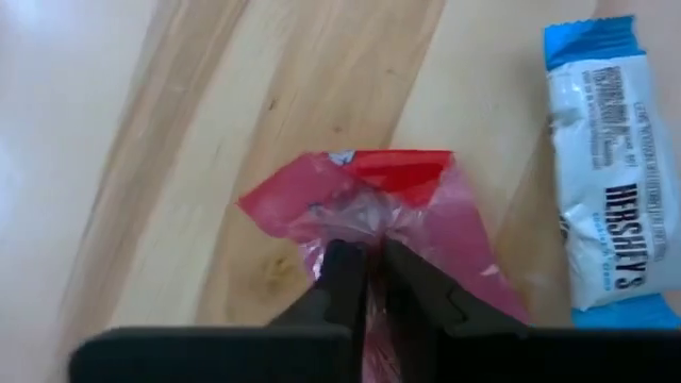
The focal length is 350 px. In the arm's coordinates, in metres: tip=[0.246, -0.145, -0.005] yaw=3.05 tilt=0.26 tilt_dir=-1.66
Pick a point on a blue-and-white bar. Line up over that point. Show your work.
Blue-and-white bar: pixel (607, 192)
Spot straight below the gripper: (374, 251)
Error right in the picture ≈ 0.063 m
Error up in the picture ≈ 0.021 m
Picture right, in the arm's axes = (cos(yaw), sin(yaw)) = (cos(3.05), sin(3.05)) = (-0.996, 0.091)
Picture up, in the arm's axes = (-sin(yaw), cos(yaw)) = (-0.091, -0.996)
Move = error right × picture right + error up × picture up = 0.063 × (-0.996, 0.091) + 0.021 × (-0.091, -0.996) = (-0.065, -0.015) m
Target = tip + move = (0.246, -0.145) + (-0.065, -0.015) = (0.181, -0.160) m
Distance to move = √((-0.065)² + (-0.015)²) = 0.067 m
Lined up already (within 0.02 m)? 0.067 ≥ 0.02, so no
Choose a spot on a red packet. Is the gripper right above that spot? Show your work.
Red packet: pixel (371, 202)
Spot straight below the gripper: (374, 251)
Error right in the picture ≈ -0.002 m
Error up in the picture ≈ 0.017 m
Picture right, in the arm's axes = (cos(yaw), sin(yaw)) = (cos(3.05), sin(3.05)) = (-0.996, 0.091)
Picture up, in the arm's axes = (-sin(yaw), cos(yaw)) = (-0.091, -0.996)
Move = error right × picture right + error up × picture up = -0.002 × (-0.996, 0.091) + 0.017 × (-0.091, -0.996) = (0.000, -0.017) m
Target = tip + move = (0.246, -0.145) + (0.000, -0.017) = (0.246, -0.162) m
Distance to move = √(0.000² + (-0.017)²) = 0.017 m
Lined up (within 0.02 m)? 0.017 < 0.02, so yes
